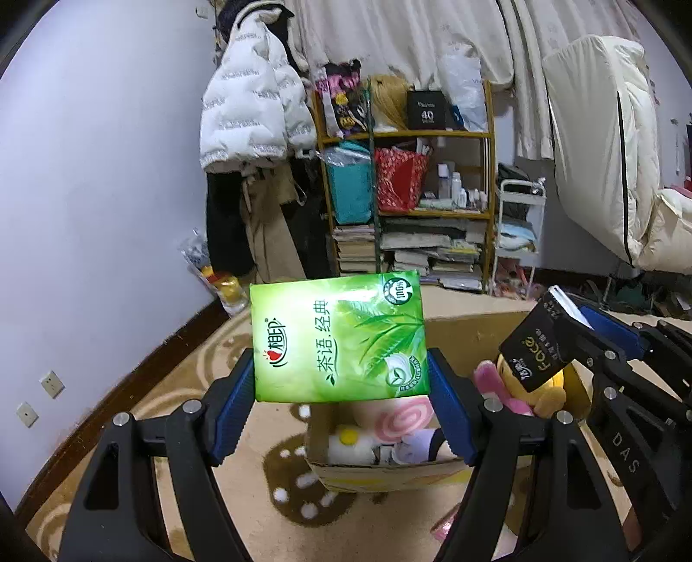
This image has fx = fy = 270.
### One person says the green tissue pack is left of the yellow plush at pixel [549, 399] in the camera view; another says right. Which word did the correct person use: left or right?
left

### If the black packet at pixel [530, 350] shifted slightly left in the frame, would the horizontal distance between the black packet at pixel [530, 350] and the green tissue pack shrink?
yes

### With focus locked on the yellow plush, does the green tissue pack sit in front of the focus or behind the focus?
in front of the focus

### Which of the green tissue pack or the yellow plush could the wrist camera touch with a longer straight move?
the yellow plush

